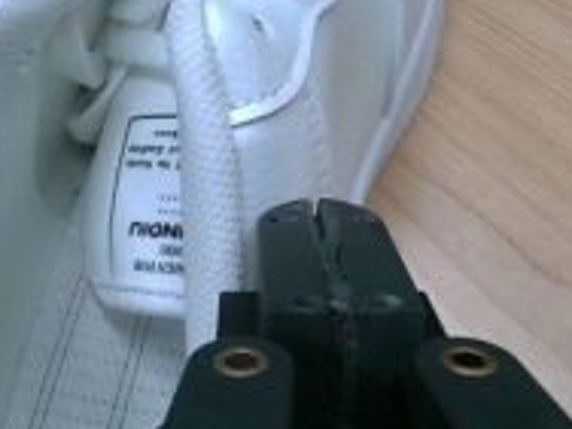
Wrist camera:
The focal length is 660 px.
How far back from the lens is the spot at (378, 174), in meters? The camera is 0.202 m from the spot at (378, 174).
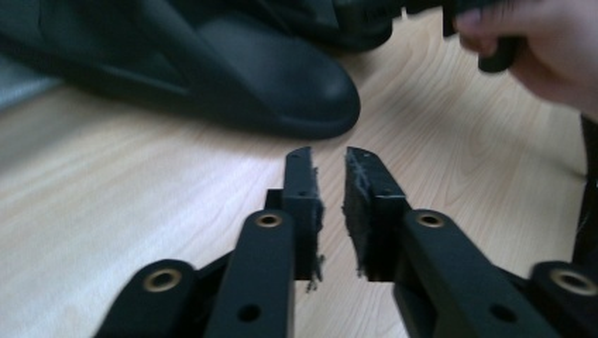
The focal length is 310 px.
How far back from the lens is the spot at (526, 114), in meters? The camera is 0.369 m from the spot at (526, 114).
